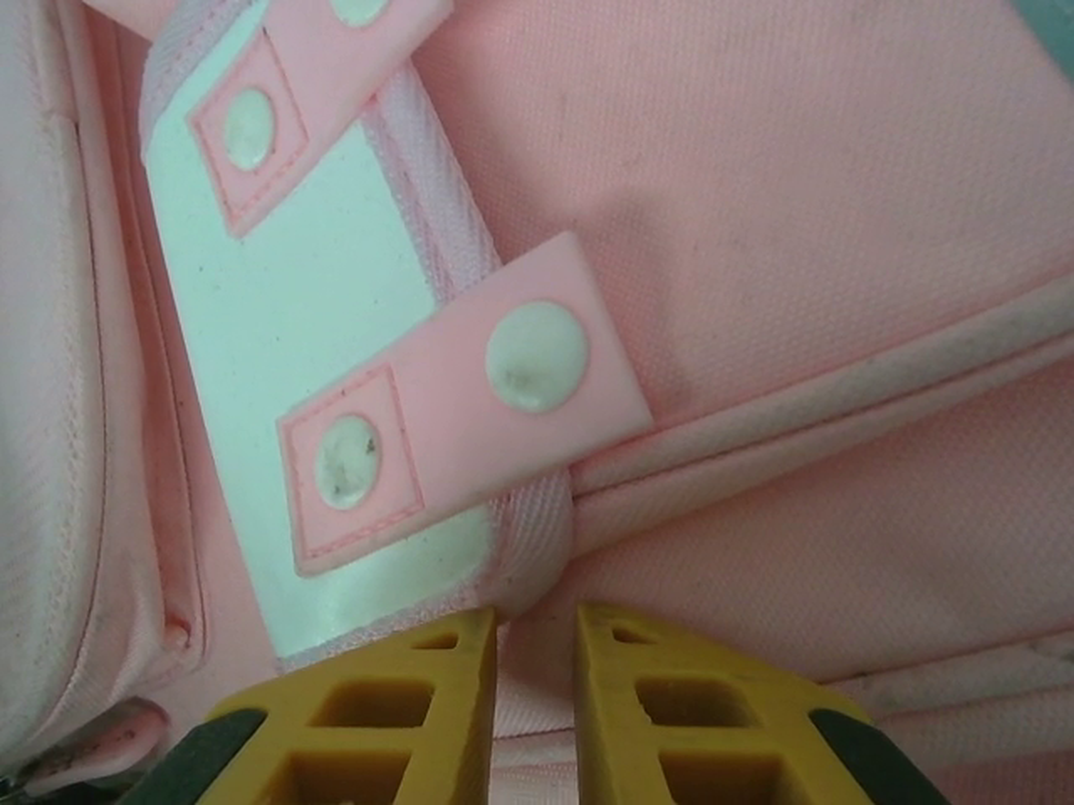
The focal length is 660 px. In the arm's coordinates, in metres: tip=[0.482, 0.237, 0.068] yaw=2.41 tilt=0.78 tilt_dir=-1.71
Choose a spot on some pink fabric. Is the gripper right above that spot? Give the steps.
Pink fabric: at (806, 252)
Where the gripper would land: (538, 636)
Offset right in the picture ~ 0.039 m
Offset up in the picture ~ 0.046 m
Picture right, in the arm's axes = (cos(yaw), sin(yaw)) = (cos(2.41), sin(2.41)) = (-0.744, 0.668)
Picture up, in the arm's axes = (-sin(yaw), cos(yaw)) = (-0.668, -0.744)
Move = offset right * picture right + offset up * picture up = 0.039 * (-0.744, 0.668) + 0.046 * (-0.668, -0.744) = (-0.060, -0.008) m
New position = tip + move = (0.482, 0.237) + (-0.060, -0.008) = (0.422, 0.229) m
Length of the move = sqrt((-0.060)**2 + (-0.008)**2) = 0.061 m
Lined up (within 0.02 m)? 0.061 >= 0.02, so no
